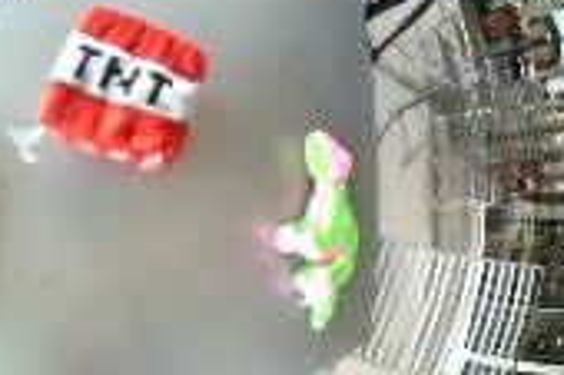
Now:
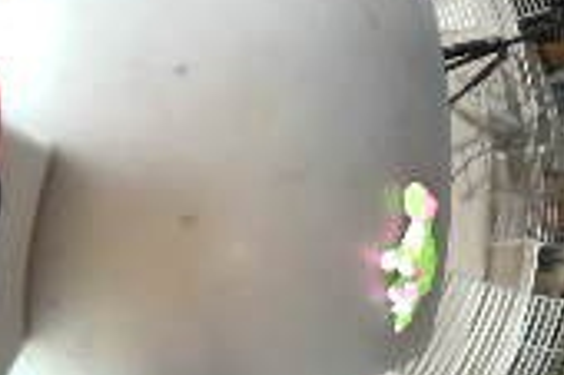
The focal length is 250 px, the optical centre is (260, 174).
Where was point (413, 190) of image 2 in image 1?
[314, 140]
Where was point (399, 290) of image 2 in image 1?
[307, 279]
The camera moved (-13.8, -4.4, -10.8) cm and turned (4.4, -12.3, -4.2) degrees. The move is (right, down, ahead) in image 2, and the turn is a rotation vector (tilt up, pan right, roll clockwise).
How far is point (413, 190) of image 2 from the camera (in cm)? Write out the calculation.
Same point in image 1: (314, 140)
Lens distortion: too large to triangulate
Estimated depth ≈ 45.3 cm
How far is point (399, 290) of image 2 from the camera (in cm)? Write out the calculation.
Same point in image 1: (307, 279)
Lens distortion: too large to triangulate
Estimated depth ≈ 43.9 cm
